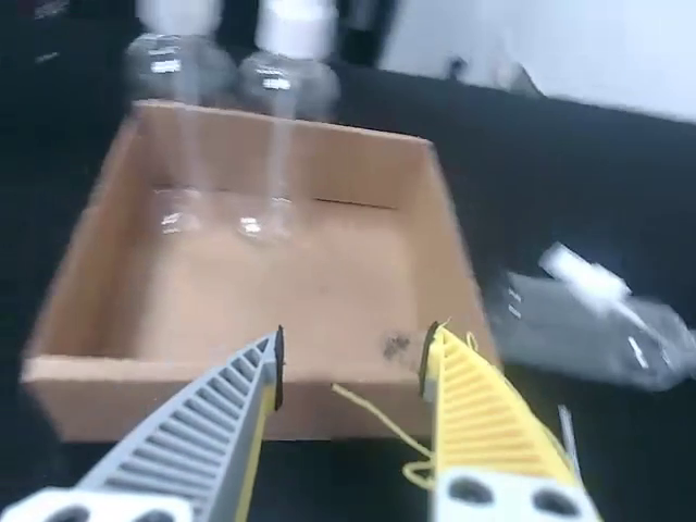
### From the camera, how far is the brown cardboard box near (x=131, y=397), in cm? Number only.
17.0

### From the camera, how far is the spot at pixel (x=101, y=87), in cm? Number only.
35.0

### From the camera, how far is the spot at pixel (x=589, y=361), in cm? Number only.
25.8

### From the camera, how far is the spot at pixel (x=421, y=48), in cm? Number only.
153.0

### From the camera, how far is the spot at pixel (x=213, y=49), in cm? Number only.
20.2

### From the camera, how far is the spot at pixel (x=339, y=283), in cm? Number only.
26.8

